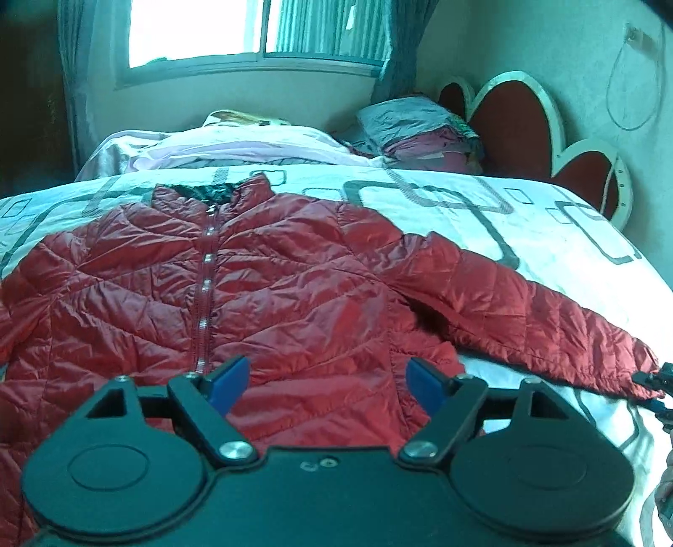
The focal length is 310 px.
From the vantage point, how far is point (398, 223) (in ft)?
1.406

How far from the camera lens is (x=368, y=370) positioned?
0.236 metres

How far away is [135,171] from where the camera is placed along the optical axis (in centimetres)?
53.3

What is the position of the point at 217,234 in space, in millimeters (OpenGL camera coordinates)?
(-129, 59, -343)

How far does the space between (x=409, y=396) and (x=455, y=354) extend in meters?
0.068

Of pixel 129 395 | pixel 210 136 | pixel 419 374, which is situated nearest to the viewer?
pixel 129 395

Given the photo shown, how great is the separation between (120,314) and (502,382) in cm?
35.3

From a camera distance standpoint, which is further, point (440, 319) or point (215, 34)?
point (215, 34)

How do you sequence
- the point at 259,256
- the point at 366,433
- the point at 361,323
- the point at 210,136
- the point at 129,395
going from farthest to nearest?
the point at 210,136
the point at 259,256
the point at 361,323
the point at 366,433
the point at 129,395

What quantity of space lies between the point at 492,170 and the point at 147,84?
179.4 centimetres

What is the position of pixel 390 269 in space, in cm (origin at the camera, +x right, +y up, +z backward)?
(6.2, 1.7, -32.4)

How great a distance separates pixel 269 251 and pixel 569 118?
4.393ft

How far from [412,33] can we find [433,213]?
1.547 meters

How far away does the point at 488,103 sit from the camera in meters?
1.226

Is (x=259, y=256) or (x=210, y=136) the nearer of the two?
(x=259, y=256)

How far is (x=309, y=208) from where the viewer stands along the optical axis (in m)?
0.392

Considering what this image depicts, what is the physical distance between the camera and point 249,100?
143.6cm

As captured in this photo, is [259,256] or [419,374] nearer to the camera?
[419,374]

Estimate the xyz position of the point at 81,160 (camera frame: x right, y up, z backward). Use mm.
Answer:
(-1336, 673, -1203)

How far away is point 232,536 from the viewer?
0.037m

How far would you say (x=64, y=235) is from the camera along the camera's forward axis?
0.953 ft

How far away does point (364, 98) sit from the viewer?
1.578m

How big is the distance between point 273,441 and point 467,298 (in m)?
0.232
